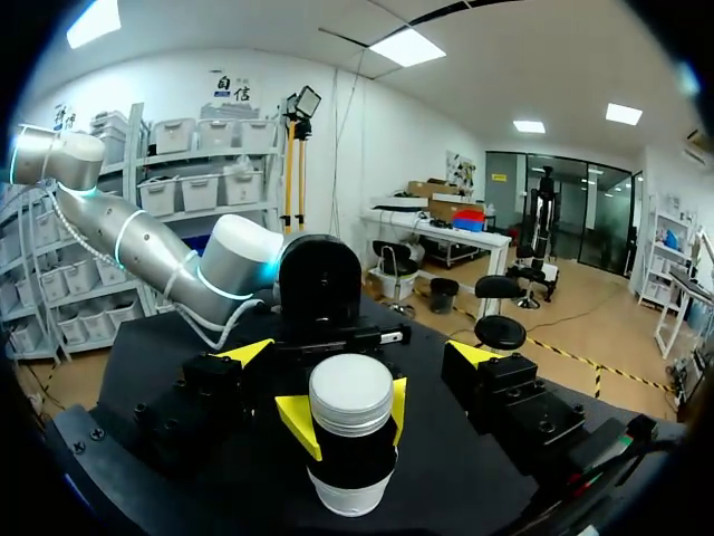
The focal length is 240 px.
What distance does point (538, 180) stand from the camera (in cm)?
400.8

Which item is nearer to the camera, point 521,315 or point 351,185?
point 521,315

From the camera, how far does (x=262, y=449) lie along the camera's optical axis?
0.187 meters

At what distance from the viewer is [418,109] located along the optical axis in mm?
3040

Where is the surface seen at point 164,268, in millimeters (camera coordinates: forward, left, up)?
(241, 275, -7)

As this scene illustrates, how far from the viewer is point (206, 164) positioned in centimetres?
153.0

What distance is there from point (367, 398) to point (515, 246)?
5.593 meters

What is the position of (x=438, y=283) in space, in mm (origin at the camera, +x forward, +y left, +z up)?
(2083, -702, -178)

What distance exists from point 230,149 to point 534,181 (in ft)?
18.673

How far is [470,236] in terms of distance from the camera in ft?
5.560

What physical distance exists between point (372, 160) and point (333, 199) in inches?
29.71

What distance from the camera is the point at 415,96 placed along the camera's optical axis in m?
2.866

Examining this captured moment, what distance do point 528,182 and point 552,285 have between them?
339.7 centimetres

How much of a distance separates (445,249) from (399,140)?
165.9cm

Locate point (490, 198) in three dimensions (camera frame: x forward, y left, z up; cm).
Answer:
(502.9, -314.2, 161.0)

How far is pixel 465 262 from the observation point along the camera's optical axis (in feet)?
11.195

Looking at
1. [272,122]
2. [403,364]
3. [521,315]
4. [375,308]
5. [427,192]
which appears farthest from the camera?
[427,192]

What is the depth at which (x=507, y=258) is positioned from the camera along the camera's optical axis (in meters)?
3.504

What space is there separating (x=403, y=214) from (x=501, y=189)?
410.5 centimetres

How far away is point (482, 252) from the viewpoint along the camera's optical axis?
378.2 centimetres

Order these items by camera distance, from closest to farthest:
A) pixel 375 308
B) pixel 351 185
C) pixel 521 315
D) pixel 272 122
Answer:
1. pixel 375 308
2. pixel 272 122
3. pixel 521 315
4. pixel 351 185

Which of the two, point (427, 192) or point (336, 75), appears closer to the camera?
point (336, 75)
